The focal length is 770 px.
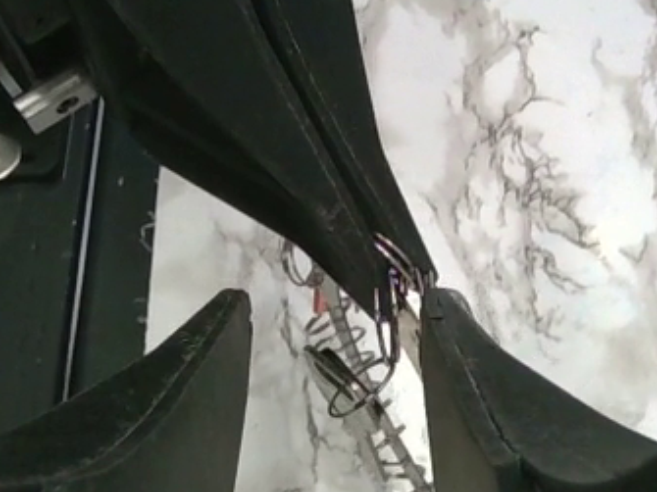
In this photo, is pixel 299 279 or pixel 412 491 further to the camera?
pixel 299 279

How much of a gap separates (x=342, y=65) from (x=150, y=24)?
4.1 cm

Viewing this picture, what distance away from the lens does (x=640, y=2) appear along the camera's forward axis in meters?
0.471

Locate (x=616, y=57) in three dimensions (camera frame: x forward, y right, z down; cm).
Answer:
(45.2, 17.4, -11.4)

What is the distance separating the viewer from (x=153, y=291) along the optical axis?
38.3 cm

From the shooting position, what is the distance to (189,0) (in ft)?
0.412

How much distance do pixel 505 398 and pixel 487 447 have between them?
0.016 m

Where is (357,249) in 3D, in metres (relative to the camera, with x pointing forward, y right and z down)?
(0.168, 0.007, 0.001)

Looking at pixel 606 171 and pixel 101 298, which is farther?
pixel 606 171

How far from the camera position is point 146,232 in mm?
401

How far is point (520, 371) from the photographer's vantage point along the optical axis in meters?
0.100

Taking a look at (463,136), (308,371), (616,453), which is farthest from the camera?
(463,136)

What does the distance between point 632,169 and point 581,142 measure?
0.032 m

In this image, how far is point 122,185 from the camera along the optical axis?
412 mm

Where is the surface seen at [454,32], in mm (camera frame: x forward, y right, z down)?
(457, 76, -129)

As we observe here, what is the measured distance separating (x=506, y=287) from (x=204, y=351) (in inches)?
11.70

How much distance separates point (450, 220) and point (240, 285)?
114mm

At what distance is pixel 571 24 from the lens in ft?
1.515

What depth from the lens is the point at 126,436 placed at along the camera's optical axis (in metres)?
0.083

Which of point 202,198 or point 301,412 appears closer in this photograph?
point 301,412

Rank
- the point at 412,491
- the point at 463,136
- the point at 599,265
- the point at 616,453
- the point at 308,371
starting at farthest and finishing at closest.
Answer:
the point at 463,136, the point at 599,265, the point at 308,371, the point at 412,491, the point at 616,453

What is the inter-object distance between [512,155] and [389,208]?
0.272 meters

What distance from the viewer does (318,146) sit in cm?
15.6
